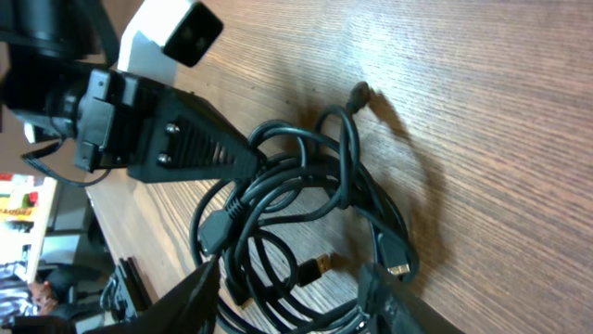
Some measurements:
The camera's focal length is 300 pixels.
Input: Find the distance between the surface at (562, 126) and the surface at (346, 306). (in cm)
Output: 15.5 cm.
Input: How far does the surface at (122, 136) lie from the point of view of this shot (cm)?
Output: 19.1 cm.
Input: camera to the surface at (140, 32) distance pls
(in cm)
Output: 20.0 cm.
